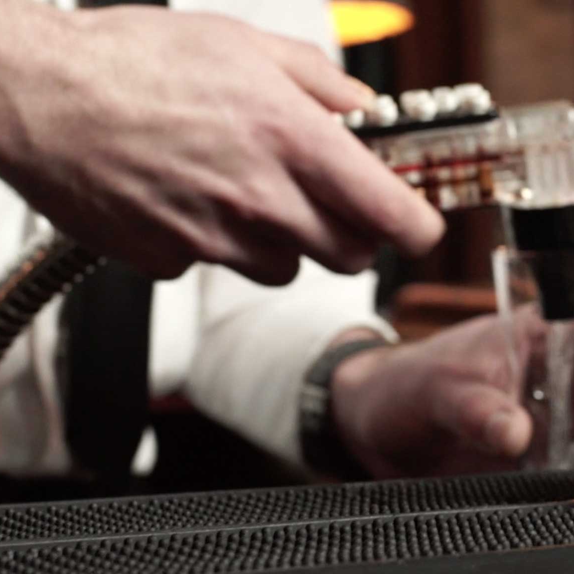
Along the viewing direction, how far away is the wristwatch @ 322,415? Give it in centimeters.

96.3

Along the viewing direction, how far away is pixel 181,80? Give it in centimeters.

70.4

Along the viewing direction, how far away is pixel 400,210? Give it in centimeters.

71.8

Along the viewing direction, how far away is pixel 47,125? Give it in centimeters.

69.0

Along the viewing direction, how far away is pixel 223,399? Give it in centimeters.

107.4

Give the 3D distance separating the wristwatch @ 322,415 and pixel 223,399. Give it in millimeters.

127

